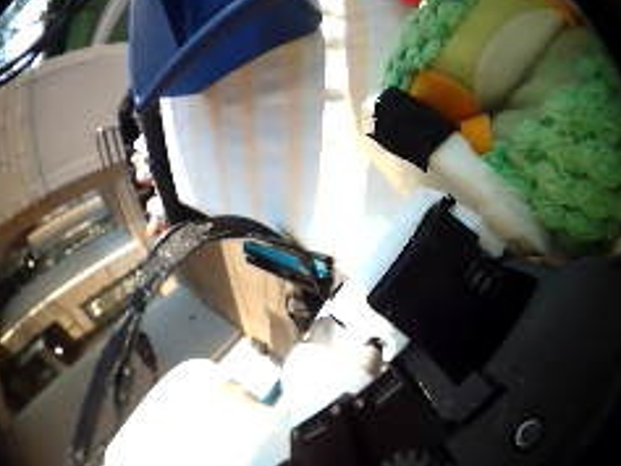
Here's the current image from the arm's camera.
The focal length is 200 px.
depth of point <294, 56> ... 15.2 cm
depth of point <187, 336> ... 287.3 cm
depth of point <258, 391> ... 234.9 cm
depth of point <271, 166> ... 22.8 cm
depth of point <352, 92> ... 15.0 cm
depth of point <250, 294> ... 219.9 cm
